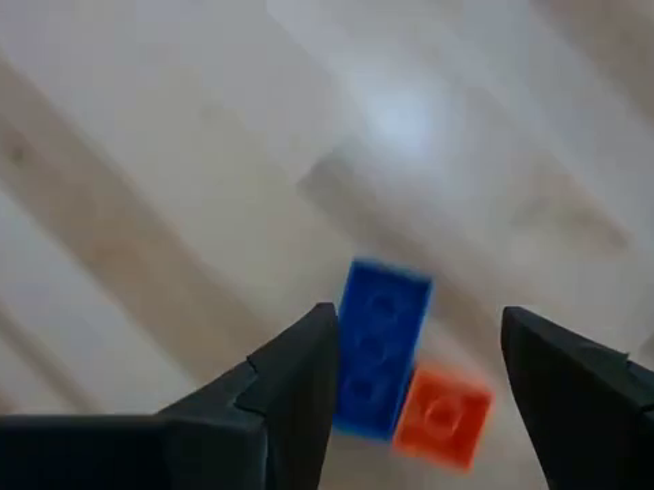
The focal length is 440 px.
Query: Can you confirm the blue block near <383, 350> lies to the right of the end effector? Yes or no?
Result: no
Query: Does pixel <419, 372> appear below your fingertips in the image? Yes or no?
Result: yes
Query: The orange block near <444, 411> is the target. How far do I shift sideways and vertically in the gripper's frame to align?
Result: right 1.2 cm / down 6.0 cm
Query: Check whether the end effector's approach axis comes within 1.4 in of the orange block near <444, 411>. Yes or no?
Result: no
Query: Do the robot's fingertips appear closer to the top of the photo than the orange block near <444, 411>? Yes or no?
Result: yes
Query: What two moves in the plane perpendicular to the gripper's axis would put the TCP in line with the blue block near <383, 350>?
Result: left 1.0 cm / down 3.8 cm
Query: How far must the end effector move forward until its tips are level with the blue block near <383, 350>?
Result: around 4.5 cm
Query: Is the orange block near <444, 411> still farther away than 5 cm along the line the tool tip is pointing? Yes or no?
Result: no
